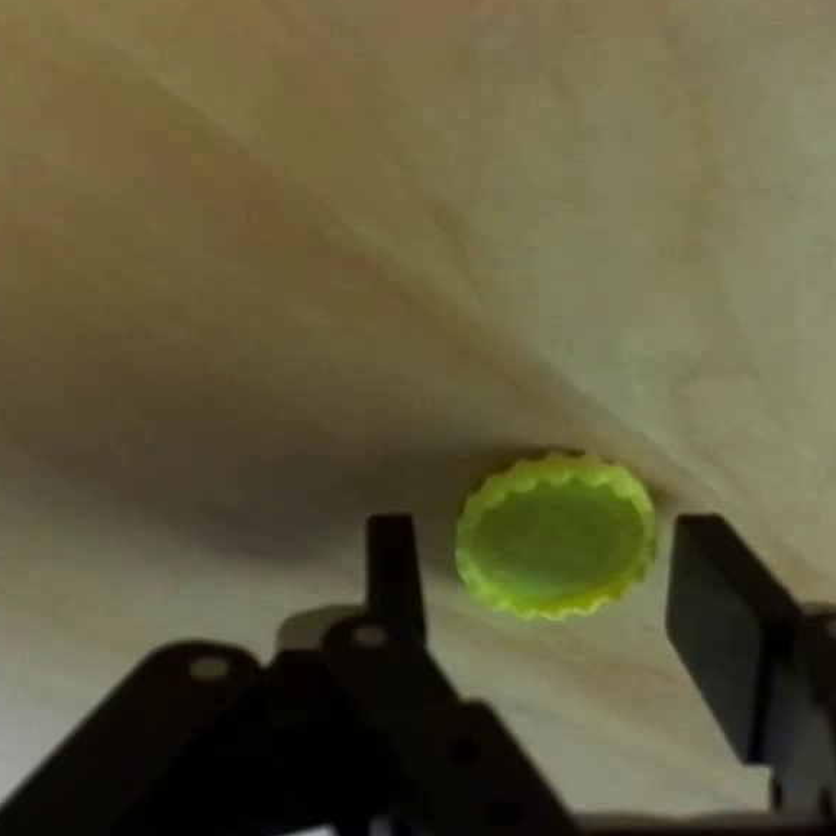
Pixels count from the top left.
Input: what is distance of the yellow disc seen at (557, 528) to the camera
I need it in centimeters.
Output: about 16.6 cm
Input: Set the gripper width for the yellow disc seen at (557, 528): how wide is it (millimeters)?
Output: about 32 mm
